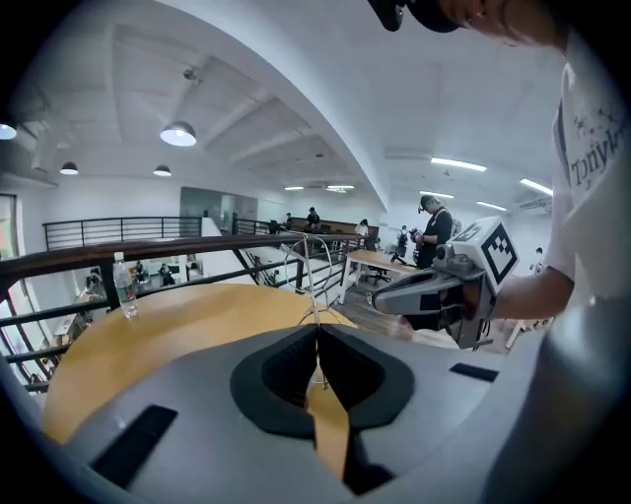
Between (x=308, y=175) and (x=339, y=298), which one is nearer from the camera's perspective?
(x=339, y=298)

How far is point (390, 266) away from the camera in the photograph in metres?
1.730

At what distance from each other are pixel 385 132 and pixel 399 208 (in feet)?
12.013

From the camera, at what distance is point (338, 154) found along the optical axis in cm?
182.6

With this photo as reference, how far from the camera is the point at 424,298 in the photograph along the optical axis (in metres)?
0.139

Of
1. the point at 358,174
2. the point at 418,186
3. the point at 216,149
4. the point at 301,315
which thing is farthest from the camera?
the point at 418,186

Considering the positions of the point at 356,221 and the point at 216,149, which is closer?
the point at 216,149

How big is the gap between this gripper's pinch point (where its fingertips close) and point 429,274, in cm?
16.8

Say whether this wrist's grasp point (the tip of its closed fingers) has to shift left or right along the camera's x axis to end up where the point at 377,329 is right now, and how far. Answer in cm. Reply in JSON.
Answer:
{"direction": "right", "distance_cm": 73.5}

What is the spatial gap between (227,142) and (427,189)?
24.528 ft

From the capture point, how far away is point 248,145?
153.40 inches

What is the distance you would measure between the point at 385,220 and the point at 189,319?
6705mm

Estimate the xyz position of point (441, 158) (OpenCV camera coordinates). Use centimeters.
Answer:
(249.5, -185.8, 216.7)

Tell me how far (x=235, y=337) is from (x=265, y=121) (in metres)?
4.295

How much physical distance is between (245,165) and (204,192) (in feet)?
6.447

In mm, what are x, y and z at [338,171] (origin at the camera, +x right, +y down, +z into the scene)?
(852, -3057, 5261)

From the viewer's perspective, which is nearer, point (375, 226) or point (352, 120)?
point (352, 120)

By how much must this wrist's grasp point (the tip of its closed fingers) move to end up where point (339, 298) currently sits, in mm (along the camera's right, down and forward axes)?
(338, 652, 2033)

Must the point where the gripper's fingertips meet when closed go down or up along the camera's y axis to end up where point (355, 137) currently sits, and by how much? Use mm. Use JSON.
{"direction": "up", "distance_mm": 1716}

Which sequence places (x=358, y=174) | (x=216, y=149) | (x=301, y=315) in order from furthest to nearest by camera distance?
(x=216, y=149) > (x=358, y=174) > (x=301, y=315)

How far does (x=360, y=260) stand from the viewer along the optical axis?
6.175 ft

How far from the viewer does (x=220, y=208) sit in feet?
17.760

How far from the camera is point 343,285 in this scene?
211.9 centimetres

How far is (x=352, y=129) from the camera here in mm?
1694

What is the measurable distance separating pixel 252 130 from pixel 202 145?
2135 mm

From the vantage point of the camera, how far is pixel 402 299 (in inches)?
6.01

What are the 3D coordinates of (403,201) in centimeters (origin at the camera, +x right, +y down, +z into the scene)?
(366.6, -211.5, 556.4)
